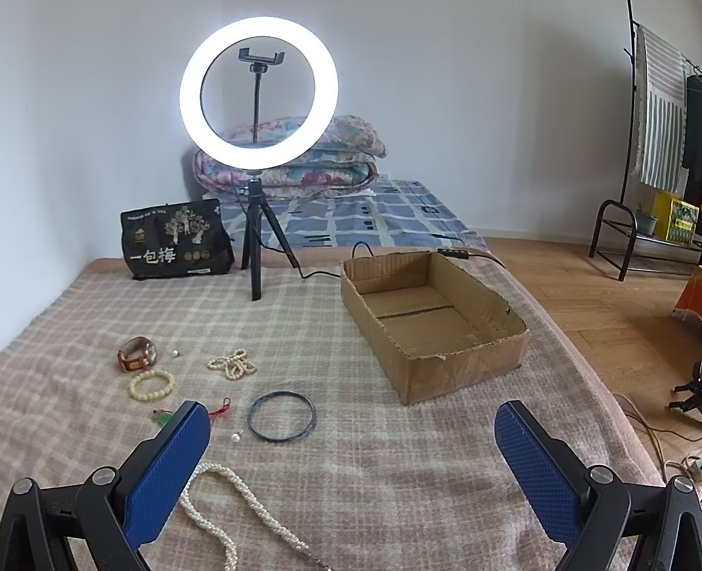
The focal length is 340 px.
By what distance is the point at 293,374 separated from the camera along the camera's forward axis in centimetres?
38.0

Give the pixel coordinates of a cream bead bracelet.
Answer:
(151, 384)

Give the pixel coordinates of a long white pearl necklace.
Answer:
[249,534]

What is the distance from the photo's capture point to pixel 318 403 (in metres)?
0.342

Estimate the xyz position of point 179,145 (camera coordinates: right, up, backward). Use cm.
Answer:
(-66.3, 55.3, -112.4)

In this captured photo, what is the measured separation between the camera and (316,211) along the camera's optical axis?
111.0 centimetres

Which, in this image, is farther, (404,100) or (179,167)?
(404,100)

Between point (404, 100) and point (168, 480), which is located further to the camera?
point (404, 100)

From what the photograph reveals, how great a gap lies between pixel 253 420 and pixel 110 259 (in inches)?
25.63

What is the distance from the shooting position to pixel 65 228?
570 mm

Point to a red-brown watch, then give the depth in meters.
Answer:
(137, 353), 0.407 meters

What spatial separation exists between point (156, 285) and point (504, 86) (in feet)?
6.009

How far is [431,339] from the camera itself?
1.428ft

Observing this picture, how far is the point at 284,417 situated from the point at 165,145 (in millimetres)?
1118

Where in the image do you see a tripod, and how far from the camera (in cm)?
[255, 213], 55.5 cm

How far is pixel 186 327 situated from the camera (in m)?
0.467

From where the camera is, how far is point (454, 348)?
16.15 inches

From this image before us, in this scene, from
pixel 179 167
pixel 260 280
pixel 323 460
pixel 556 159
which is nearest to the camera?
pixel 323 460

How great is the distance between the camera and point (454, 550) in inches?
7.56

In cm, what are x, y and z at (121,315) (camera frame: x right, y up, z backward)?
(-40.0, -4.6, -49.3)

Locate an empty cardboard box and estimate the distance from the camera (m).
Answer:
[434,318], 0.484 m

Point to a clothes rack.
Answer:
[685,120]

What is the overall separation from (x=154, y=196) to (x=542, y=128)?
1918mm
